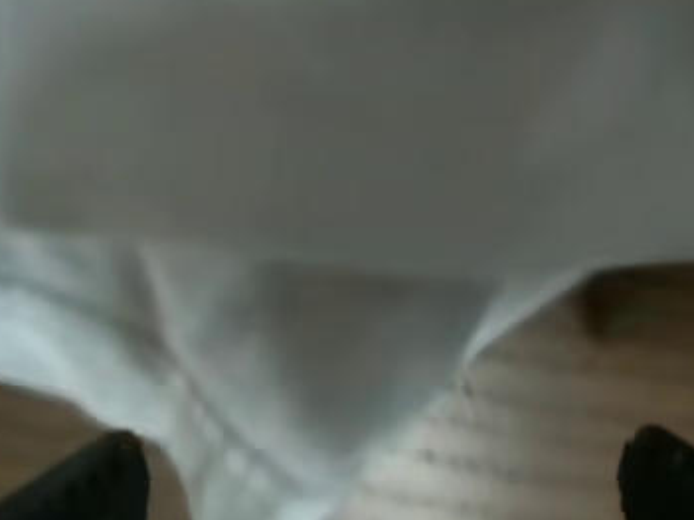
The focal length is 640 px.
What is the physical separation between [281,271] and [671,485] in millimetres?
64

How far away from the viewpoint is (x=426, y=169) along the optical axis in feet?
0.325

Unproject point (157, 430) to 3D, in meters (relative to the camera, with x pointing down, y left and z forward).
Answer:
(0.030, 0.033, 0.115)

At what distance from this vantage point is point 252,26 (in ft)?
0.307

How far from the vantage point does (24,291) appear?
109 millimetres

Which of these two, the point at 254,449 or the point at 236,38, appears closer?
the point at 236,38

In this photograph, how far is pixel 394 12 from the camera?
9.2 cm

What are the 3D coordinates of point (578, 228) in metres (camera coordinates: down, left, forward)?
(-0.005, -0.037, 0.101)

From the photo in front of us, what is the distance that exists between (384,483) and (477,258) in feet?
0.152

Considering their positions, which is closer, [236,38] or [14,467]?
[236,38]

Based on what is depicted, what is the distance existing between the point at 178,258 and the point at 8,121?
33 mm

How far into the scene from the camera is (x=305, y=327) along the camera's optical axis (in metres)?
0.108

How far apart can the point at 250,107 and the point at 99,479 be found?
5.5cm

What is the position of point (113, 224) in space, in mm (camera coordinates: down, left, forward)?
(-6, 37, 105)

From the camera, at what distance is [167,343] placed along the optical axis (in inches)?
4.31

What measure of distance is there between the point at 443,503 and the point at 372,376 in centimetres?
3.1

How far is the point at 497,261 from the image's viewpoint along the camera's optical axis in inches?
4.07

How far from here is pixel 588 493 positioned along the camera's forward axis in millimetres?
119

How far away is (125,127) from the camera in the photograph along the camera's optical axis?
3.91 inches

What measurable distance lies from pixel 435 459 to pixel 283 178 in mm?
58
